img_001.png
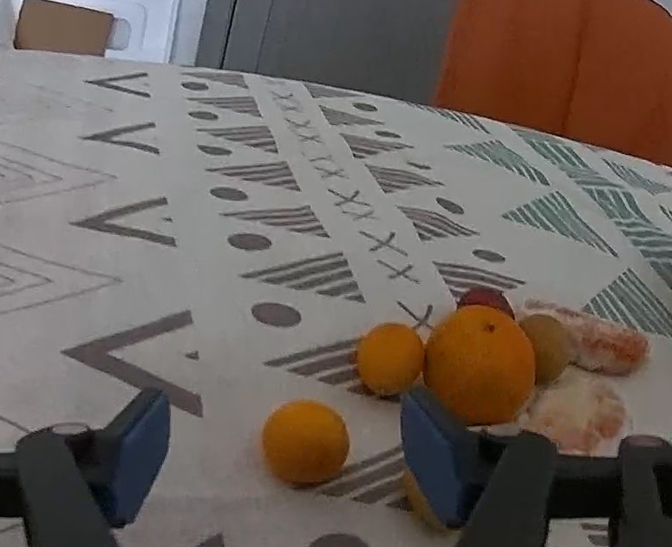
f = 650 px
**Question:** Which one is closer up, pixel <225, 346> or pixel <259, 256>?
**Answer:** pixel <225, 346>

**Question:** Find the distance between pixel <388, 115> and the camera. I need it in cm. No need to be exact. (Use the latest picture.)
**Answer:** 46 centimetres

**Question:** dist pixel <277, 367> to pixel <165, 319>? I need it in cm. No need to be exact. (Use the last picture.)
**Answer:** 4 centimetres

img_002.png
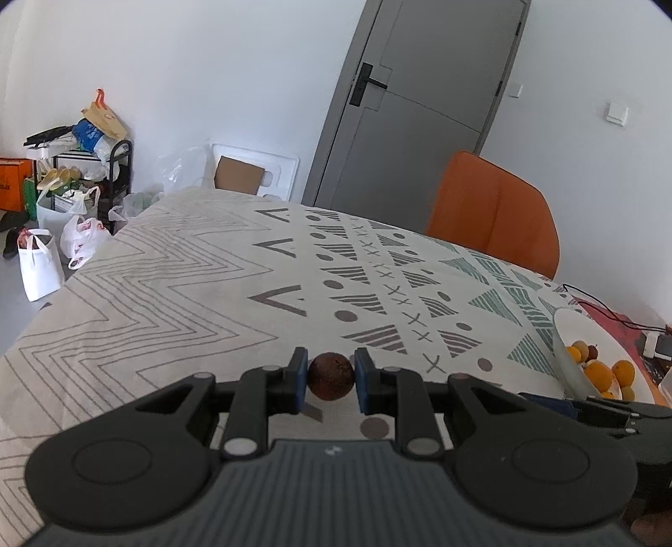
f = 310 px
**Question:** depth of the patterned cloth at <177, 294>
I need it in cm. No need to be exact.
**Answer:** 20 centimetres

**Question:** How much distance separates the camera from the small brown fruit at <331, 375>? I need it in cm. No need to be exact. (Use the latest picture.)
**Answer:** 13 centimetres

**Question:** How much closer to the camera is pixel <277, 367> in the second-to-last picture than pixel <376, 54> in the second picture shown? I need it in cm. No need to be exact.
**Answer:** 100 centimetres

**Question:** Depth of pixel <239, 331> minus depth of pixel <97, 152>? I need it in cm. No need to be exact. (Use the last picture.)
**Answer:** -88 centimetres

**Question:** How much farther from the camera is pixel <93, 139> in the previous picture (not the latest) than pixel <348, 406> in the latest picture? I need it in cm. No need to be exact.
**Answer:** 14 centimetres

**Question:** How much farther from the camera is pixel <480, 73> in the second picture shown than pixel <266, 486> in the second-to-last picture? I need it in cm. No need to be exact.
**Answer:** 110 centimetres

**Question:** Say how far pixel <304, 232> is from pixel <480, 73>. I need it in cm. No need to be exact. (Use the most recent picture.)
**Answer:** 164 centimetres

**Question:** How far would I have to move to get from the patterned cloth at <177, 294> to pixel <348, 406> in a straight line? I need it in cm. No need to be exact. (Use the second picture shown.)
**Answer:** 14 centimetres

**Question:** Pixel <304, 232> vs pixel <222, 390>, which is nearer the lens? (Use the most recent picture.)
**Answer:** pixel <222, 390>

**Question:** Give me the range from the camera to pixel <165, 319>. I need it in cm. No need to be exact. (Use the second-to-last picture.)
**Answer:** 21 centimetres

